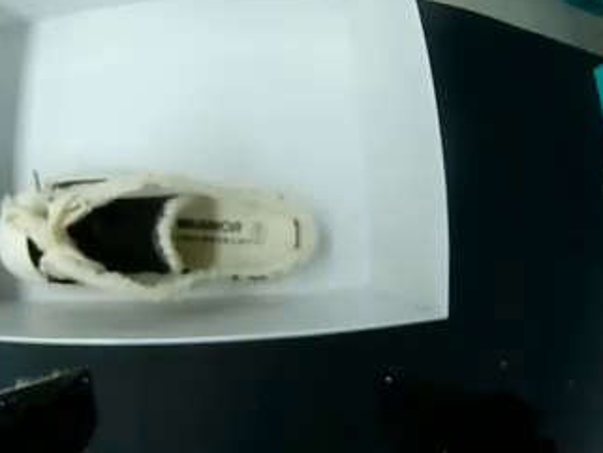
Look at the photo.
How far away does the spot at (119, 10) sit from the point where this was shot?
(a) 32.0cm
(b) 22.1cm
(a)
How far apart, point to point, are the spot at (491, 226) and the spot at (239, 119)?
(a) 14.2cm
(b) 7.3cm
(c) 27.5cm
(c)
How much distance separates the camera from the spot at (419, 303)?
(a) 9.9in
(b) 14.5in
(a)
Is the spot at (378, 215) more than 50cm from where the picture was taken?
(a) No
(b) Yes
(a)
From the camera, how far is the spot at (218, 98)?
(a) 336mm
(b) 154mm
(a)
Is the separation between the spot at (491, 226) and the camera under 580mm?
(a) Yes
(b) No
(a)
